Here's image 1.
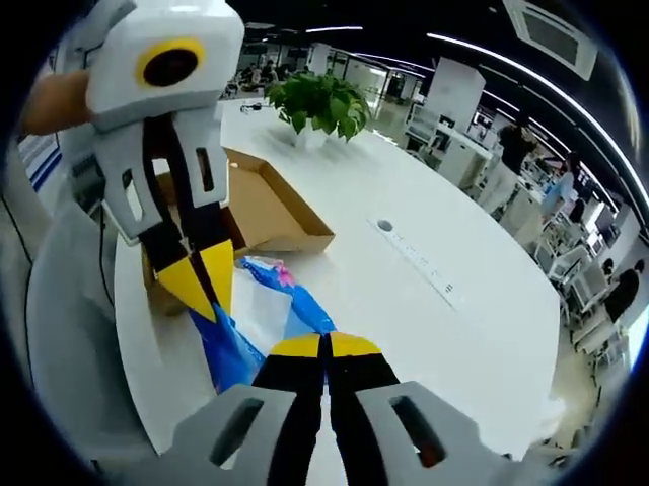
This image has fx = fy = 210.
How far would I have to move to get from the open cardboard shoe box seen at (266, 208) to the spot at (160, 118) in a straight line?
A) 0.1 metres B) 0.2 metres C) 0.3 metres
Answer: C) 0.3 metres
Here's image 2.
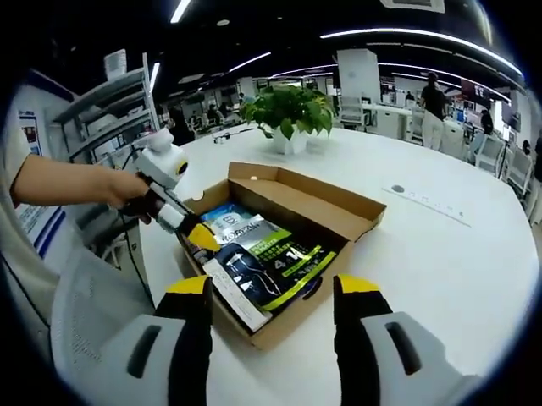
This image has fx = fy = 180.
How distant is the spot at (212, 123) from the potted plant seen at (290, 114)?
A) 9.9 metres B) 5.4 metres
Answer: B) 5.4 metres
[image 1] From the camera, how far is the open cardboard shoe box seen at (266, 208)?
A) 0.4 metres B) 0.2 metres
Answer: A) 0.4 metres
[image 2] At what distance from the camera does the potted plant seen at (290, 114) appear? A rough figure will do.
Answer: 0.6 metres
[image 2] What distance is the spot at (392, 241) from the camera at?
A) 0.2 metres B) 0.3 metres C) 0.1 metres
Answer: B) 0.3 metres
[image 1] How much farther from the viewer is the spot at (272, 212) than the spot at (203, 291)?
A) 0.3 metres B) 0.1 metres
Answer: A) 0.3 metres
